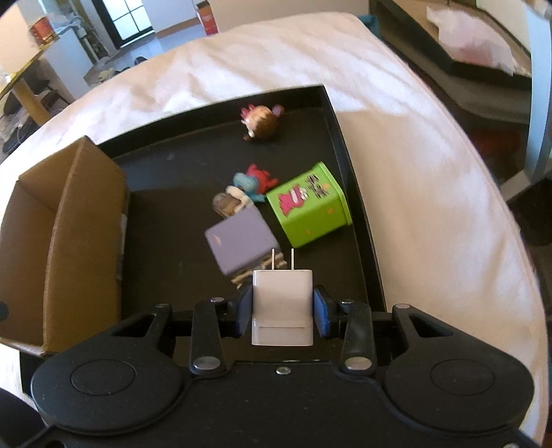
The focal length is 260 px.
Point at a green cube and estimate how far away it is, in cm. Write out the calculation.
Location: (309, 206)
Edges: (279, 222), (341, 189)
Apparent size = √((341 − 279)² + (222 − 189)²) = 70 px
Actual size ≈ 4.9 cm
Depth = focal length × actual size / apparent size = 260 × 4.9 / 70 = 18.2 cm
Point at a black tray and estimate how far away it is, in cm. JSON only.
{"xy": [177, 161], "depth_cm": 27.9}
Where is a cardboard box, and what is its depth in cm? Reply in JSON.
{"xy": [62, 237], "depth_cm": 14.7}
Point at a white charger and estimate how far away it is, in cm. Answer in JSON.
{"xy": [282, 293], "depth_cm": 12.7}
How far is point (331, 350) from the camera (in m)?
0.17
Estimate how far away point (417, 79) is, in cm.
29.2
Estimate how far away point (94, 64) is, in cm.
198.4
